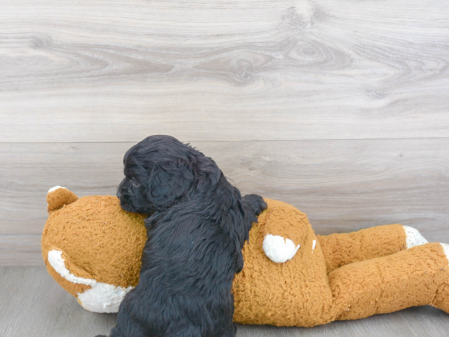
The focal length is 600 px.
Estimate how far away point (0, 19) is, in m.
0.81
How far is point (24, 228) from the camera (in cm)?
89.6
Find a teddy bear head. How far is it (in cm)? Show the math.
Location: (93, 247)
Edge pixels: (64, 188), (117, 308)
Span in the image = sqrt((117 - 64)^2 + (308 - 188)^2) = 131 px
Real span ≈ 15.3 cm
Distance = focal length * real span / span in the image = 600 * 15.3 / 131 = 70.1 cm
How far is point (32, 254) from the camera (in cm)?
91.5
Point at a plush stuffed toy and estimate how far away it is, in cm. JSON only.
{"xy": [270, 266], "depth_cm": 71.6}
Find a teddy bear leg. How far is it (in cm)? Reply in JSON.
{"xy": [409, 284], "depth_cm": 72.7}
